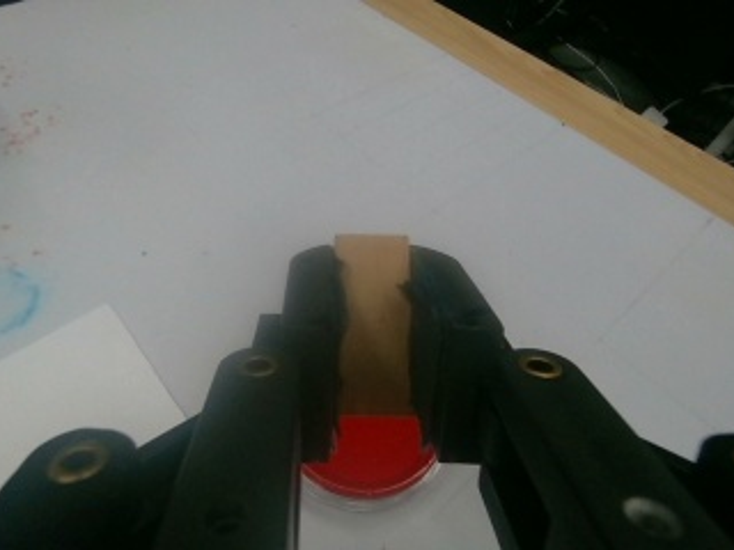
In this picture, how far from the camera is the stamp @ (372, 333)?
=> 9.7 cm
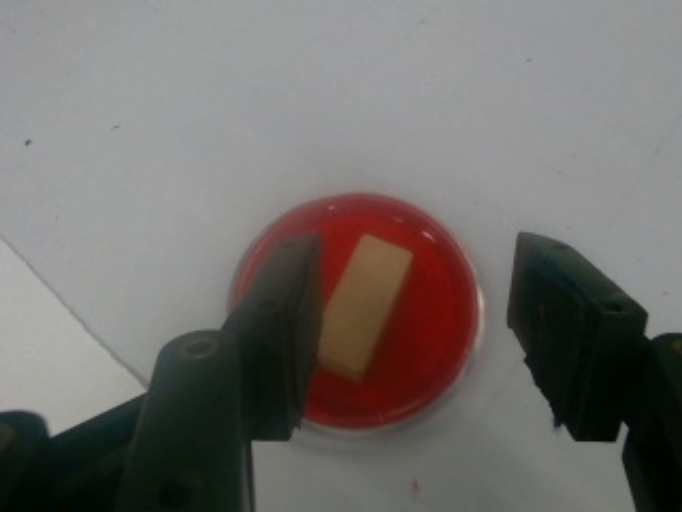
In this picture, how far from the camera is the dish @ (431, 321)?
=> 14.1 cm
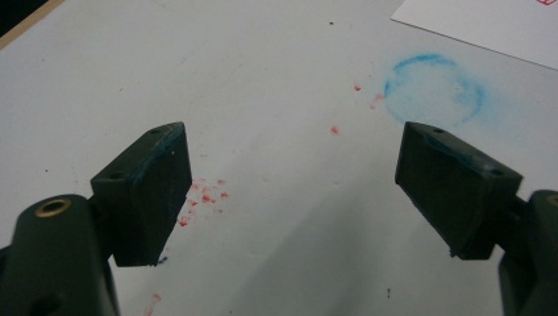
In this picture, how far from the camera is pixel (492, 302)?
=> 10.2 cm
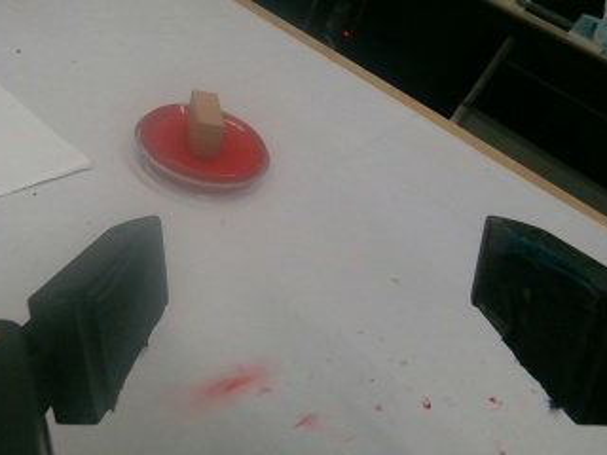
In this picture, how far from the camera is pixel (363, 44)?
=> 190.1 cm
